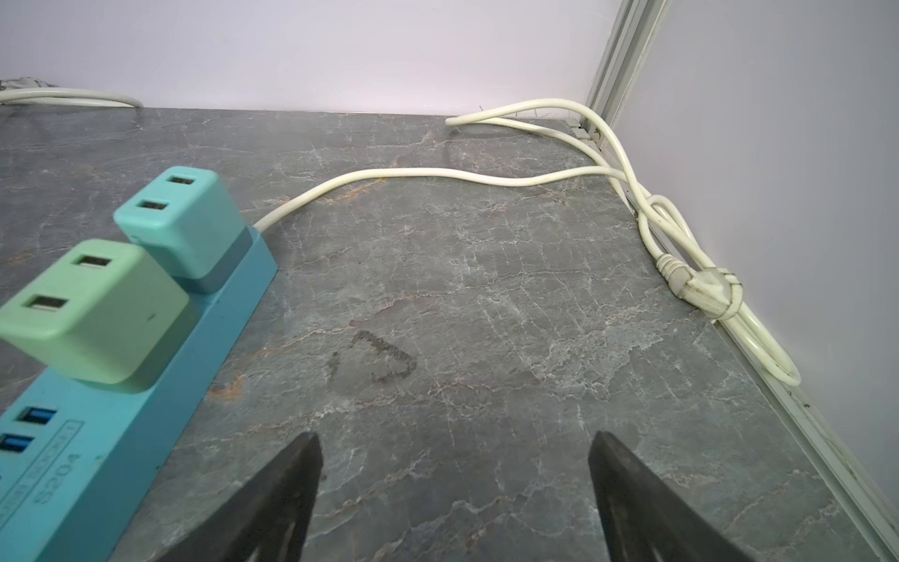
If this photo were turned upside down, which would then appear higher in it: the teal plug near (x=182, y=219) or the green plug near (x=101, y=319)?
the green plug

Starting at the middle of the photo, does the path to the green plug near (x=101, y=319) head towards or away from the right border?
away from

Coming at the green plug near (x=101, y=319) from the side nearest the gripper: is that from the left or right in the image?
right

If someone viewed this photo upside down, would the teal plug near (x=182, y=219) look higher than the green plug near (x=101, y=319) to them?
no

